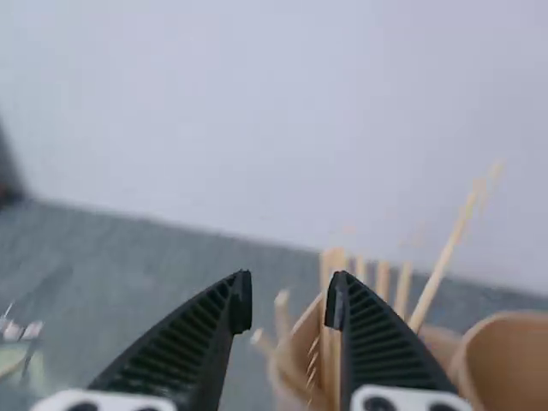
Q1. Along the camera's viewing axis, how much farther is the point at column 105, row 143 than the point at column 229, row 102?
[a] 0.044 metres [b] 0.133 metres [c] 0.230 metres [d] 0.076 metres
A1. [d] 0.076 metres

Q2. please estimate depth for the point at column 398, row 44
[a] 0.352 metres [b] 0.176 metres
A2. [a] 0.352 metres

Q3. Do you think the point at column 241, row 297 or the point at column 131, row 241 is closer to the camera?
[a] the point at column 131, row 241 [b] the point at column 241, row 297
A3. [b] the point at column 241, row 297

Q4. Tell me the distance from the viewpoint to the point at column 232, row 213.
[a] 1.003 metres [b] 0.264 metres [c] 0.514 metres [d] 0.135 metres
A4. [c] 0.514 metres

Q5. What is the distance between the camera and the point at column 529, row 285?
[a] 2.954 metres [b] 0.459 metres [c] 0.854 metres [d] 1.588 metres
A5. [b] 0.459 metres

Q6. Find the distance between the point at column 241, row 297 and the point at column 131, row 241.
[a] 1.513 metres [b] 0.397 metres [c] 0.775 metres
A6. [b] 0.397 metres

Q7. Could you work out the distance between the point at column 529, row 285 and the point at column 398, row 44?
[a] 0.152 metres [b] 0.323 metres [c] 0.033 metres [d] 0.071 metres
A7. [b] 0.323 metres

